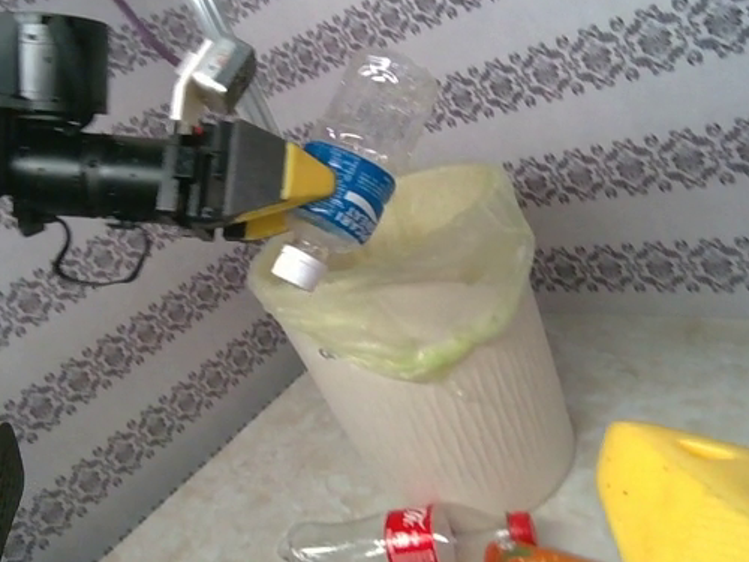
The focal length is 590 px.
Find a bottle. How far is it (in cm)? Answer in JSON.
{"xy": [367, 134], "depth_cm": 37.0}
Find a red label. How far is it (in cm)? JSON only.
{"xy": [411, 541], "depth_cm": 51.4}
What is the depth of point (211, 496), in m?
0.799
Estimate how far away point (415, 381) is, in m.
0.493
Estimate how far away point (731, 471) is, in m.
0.072
